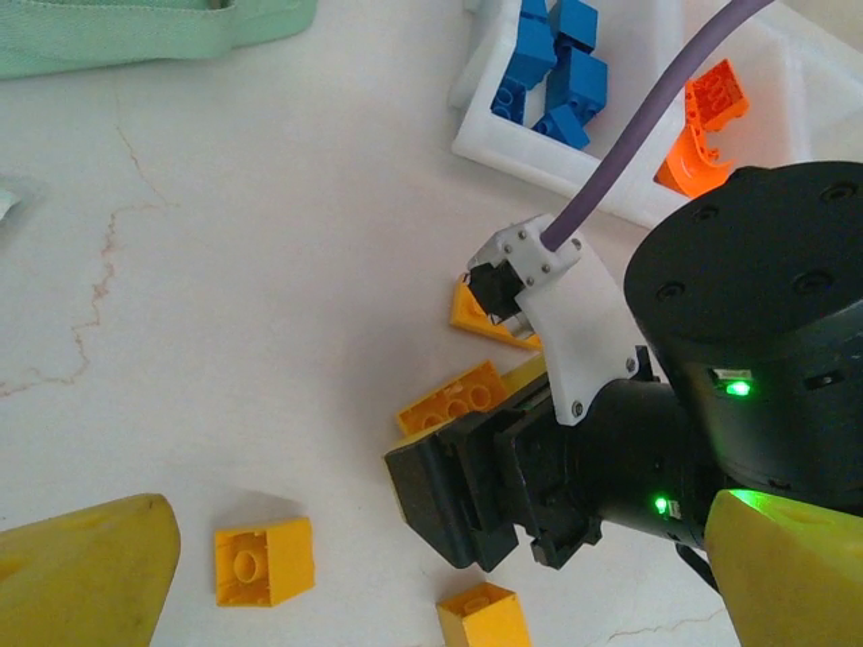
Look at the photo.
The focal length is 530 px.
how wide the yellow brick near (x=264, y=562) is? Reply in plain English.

I'd estimate 4.1 centimeters.

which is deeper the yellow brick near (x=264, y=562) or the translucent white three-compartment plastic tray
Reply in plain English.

the translucent white three-compartment plastic tray

